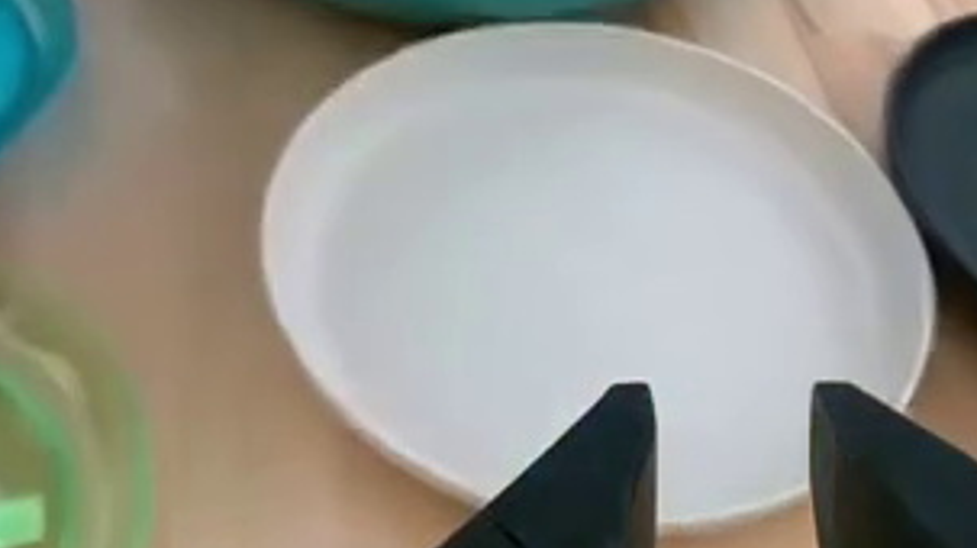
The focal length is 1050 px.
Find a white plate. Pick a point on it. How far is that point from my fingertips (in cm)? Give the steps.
Where the fingertips would meet: at (747, 418), depth ≈ 10.9 cm
White plate: at (588, 253), depth ≈ 31.4 cm
Ahead = object depth - fingertip depth = 31.4 - 10.9 = 20.5 cm
Right of the fingertips ≈ -2.8 cm
Down from the fingertips ≈ -1.5 cm
Total distance = √(ahead² + right² + down²) = √(20.5² + (-2.8)² + (-1.5)²) = 20.7 cm
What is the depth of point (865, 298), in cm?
31.8
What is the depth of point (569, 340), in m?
0.289
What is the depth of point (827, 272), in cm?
32.7
